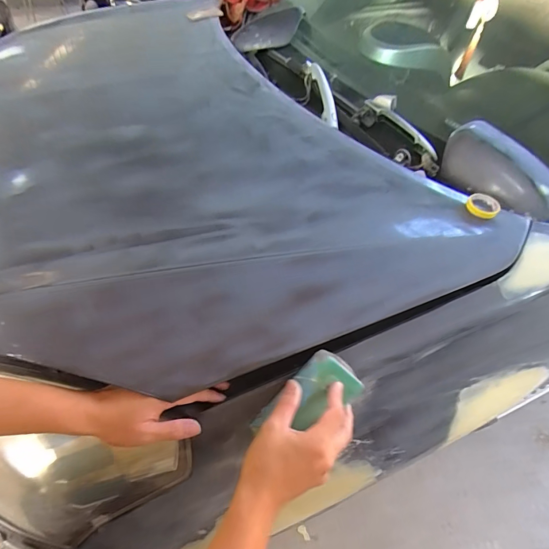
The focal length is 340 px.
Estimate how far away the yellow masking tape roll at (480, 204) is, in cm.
55.6
